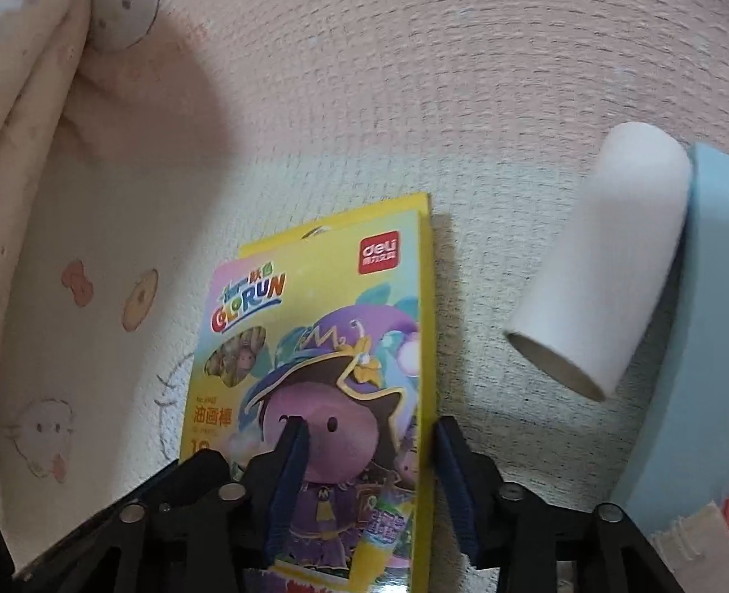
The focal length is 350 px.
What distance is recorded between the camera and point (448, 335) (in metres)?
0.133

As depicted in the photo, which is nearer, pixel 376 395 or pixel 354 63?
pixel 376 395

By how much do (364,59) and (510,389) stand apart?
0.180 meters

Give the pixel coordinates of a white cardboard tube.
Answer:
(602, 268)

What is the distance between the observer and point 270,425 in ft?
0.414

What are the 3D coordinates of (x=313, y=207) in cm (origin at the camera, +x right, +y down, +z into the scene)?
(-2.8, -4.9, 18.6)

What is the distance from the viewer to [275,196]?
202mm

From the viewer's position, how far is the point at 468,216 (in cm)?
14.7

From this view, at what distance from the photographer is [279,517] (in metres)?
0.072

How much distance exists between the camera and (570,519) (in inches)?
2.36

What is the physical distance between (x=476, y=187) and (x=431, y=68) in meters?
0.067

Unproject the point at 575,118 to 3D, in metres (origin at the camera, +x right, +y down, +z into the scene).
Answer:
(0.093, -0.082, 0.120)

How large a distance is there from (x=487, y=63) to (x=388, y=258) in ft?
0.348

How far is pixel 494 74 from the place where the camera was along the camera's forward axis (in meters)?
0.130

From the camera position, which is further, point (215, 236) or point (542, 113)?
point (215, 236)

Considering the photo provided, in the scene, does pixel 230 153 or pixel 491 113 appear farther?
pixel 230 153

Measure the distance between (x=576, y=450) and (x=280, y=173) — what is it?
21.7 centimetres

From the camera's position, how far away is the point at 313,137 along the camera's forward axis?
20.8 cm
